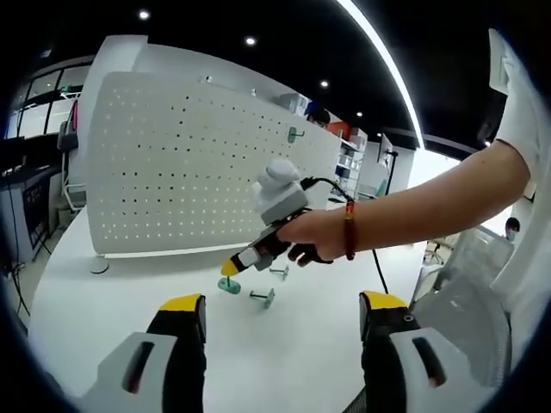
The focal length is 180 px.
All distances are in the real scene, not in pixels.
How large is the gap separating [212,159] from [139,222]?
0.203 metres

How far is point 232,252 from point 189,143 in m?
0.275

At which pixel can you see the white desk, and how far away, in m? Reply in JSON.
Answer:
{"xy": [284, 361], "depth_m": 0.181}

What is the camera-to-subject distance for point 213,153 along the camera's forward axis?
348 millimetres

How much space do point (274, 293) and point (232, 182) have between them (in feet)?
0.829

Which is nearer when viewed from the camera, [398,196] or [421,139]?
[398,196]

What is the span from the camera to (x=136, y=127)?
0.226 m

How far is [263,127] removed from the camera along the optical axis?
15.62 inches

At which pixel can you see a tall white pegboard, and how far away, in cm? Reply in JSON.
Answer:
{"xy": [189, 163], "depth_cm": 32.3}

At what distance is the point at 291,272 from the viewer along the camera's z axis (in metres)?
0.410

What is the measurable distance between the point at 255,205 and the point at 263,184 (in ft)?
0.104

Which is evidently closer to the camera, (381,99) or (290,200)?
(290,200)

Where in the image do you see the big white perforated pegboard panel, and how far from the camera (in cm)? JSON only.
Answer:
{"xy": [207, 163], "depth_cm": 34.6}

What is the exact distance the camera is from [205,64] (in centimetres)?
195.4

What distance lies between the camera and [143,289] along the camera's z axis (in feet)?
0.748

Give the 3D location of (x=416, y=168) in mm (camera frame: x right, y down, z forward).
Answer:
(4123, -1285, 4248)

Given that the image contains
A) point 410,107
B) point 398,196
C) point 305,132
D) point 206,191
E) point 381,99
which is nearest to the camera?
point 398,196

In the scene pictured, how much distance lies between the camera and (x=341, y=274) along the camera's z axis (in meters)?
0.431

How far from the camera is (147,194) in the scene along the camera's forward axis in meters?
0.284

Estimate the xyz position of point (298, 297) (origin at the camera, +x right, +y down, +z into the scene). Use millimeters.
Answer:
(37, 169, 326)
